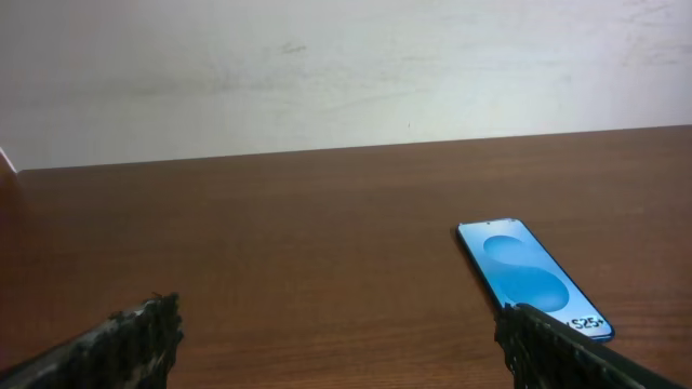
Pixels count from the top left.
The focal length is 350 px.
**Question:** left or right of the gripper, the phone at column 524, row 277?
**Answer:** right

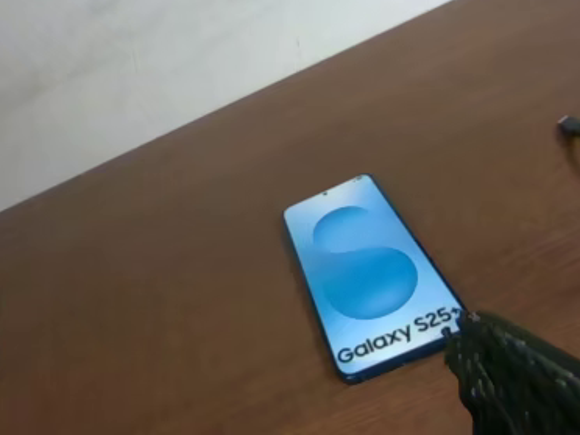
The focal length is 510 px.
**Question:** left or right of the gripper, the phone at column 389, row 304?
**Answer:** right

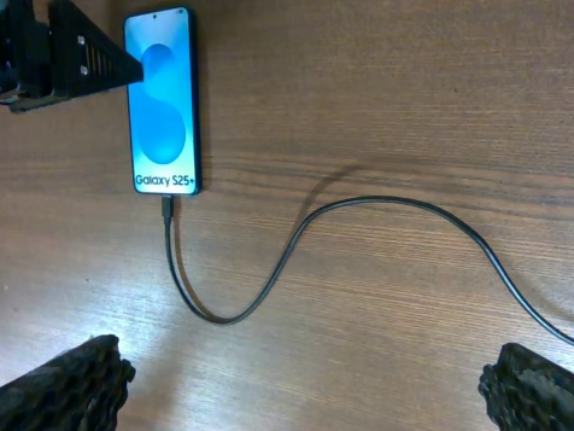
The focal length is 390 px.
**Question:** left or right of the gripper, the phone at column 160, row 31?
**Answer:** left

